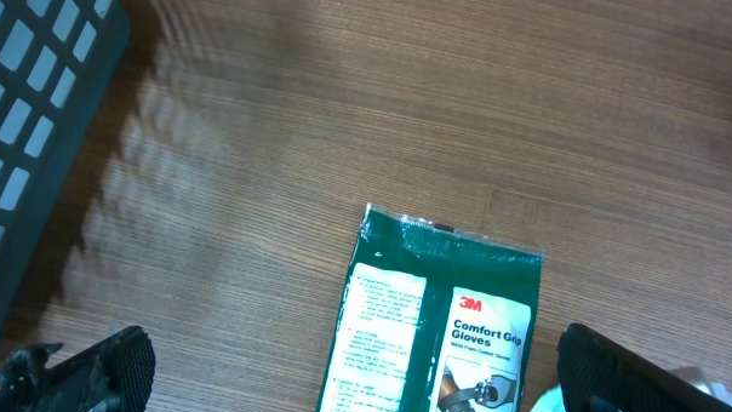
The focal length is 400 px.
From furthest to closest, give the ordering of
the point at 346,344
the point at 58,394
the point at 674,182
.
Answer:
the point at 674,182 → the point at 346,344 → the point at 58,394

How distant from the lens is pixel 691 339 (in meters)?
0.290

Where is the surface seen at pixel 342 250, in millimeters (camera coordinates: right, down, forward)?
(-18, 33, 292)

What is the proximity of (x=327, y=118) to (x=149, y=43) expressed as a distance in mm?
165

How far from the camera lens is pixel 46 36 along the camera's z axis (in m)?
0.229

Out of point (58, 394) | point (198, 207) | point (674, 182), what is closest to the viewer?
point (58, 394)

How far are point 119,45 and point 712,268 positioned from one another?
49.7 cm

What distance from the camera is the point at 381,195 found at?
304mm

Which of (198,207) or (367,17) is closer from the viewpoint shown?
(198,207)

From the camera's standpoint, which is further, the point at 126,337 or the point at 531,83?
the point at 531,83

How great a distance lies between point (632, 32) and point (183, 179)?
40.5 centimetres

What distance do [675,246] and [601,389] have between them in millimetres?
301

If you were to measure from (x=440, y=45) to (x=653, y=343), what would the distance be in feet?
0.935

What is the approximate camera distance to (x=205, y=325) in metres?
0.274

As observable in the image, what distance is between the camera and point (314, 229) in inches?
11.59

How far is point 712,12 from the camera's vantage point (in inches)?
14.32

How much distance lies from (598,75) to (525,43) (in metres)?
0.068

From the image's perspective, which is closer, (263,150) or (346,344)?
(346,344)

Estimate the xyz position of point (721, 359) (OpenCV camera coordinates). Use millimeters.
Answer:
(259, 112, 287)

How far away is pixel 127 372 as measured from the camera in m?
0.084

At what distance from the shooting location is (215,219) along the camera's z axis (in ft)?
0.958

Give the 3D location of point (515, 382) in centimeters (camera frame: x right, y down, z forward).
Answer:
(10.0, 11.8, 26.3)

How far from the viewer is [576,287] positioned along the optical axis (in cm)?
29.4
